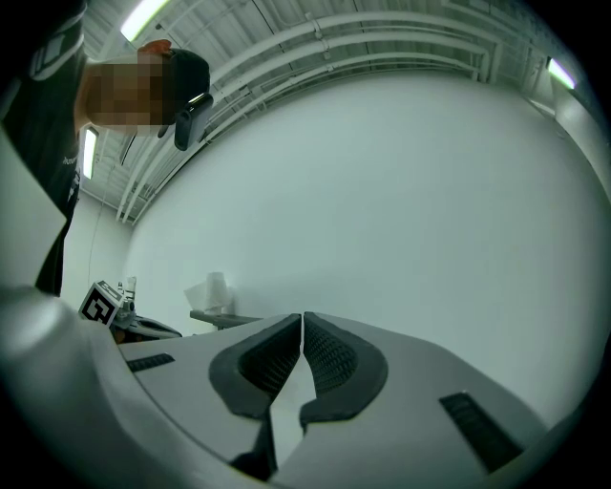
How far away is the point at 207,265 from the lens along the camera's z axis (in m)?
0.52

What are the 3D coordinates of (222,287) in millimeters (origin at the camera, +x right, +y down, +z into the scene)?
(-234, 132, 380)

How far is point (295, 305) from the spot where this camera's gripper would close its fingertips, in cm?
25.0

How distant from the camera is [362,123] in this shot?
46.6 centimetres

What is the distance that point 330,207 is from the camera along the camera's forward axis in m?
0.39

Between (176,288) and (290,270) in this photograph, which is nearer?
(290,270)

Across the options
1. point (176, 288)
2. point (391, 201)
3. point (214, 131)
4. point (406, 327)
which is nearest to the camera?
point (406, 327)

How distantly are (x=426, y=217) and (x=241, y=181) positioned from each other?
71.2 centimetres

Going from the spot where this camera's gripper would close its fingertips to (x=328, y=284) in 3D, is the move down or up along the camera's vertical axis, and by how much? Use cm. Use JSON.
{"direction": "down", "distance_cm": 4.3}

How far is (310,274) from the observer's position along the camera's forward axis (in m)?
0.35

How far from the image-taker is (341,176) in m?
0.41

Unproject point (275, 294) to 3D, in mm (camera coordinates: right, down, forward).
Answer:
(-74, 137, 365)

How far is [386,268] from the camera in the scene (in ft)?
0.94

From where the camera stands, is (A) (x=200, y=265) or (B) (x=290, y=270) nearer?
(B) (x=290, y=270)

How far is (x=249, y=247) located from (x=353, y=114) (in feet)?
2.39

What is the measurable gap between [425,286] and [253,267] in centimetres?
44.2

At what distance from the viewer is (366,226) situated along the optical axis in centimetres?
33.3

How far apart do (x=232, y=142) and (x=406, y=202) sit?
1.20m

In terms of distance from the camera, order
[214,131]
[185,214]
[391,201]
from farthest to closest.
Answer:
[214,131] → [185,214] → [391,201]

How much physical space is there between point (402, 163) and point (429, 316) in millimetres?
404

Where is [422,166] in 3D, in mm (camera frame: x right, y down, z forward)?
(344, -219, 318)

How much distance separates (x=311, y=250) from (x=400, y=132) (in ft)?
1.74

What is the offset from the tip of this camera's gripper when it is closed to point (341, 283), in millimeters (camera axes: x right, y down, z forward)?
(92, 38, 206)

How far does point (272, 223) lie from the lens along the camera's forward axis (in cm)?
45.0

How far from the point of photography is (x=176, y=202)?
38.81 inches

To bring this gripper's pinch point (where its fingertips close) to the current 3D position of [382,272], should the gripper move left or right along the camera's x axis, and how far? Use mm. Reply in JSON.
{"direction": "right", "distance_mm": 177}

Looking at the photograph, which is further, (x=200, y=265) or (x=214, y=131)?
(x=214, y=131)
